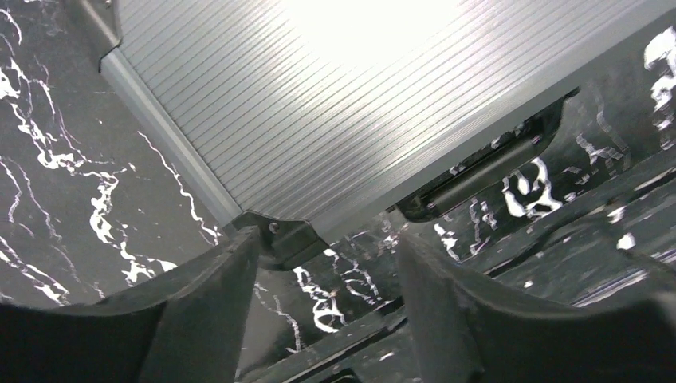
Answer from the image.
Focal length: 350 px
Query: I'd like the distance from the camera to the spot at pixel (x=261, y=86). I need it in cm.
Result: That's 18.4 cm.
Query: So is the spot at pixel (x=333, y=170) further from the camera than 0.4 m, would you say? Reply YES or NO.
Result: NO
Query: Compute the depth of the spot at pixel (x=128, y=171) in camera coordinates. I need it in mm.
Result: About 300 mm.
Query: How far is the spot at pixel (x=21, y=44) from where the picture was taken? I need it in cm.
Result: Roughly 27.7 cm.
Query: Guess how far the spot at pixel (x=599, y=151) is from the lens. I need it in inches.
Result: About 11.3 in from the camera.
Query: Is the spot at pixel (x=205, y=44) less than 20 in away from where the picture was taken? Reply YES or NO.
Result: YES
